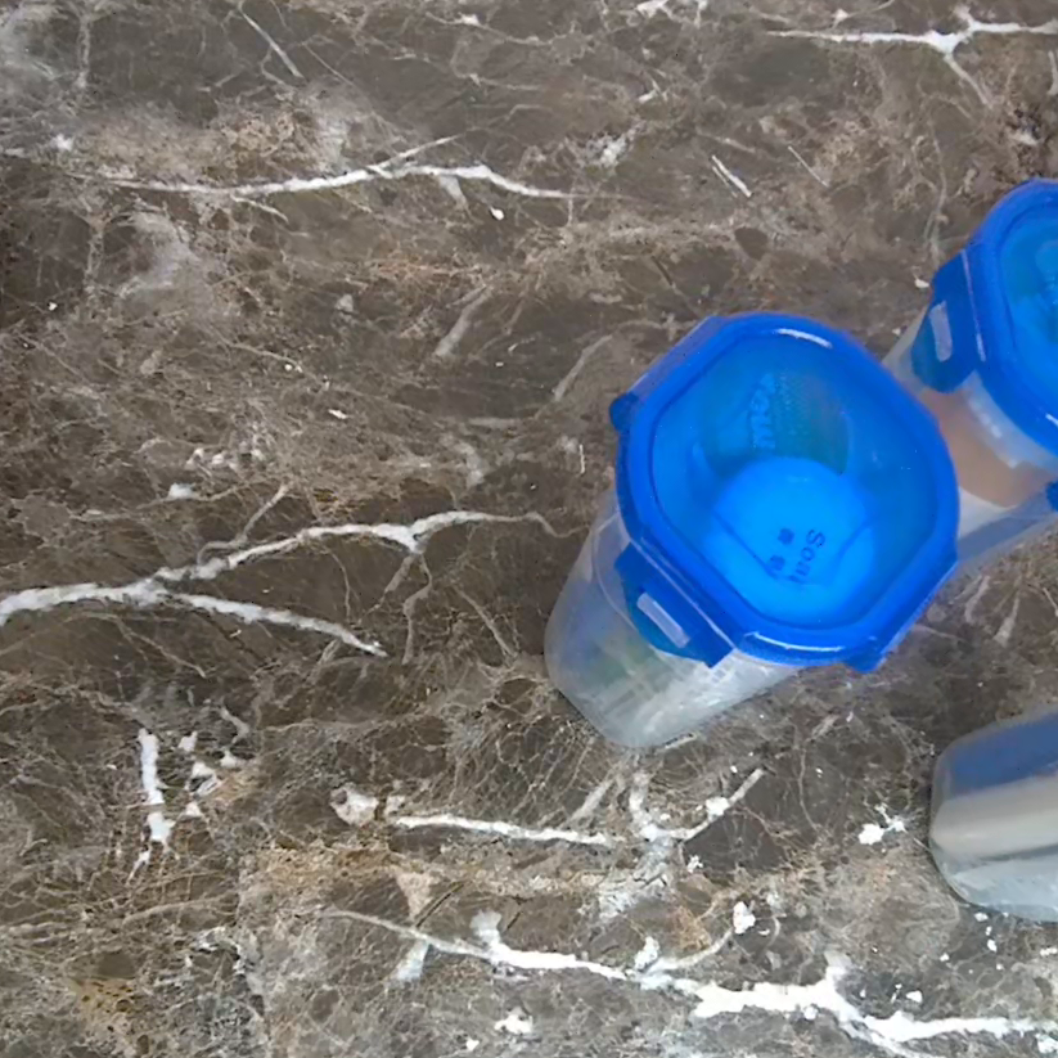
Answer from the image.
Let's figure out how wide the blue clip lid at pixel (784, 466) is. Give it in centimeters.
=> 8.5cm
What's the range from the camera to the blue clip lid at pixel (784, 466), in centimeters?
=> 20.6cm
